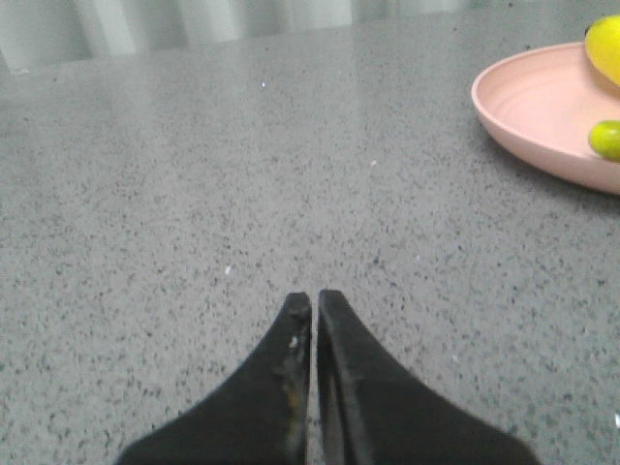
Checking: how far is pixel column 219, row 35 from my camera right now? 64.1 cm.
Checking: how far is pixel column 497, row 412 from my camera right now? 14.9 cm.
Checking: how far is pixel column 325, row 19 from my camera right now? 63.7 cm.
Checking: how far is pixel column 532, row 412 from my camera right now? 14.8 cm.
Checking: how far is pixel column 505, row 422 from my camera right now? 14.6 cm.
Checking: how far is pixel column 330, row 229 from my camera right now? 24.2 cm.
